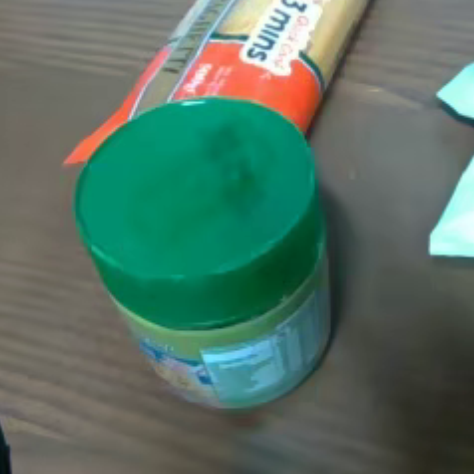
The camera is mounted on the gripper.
From the image, the width of the green-lidded jar @ column 198, row 190 is estimated at 6.1 cm.
The estimated length of the green-lidded jar @ column 198, row 190 is 9.7 cm.
The depth at the green-lidded jar @ column 198, row 190 is 17.1 cm.
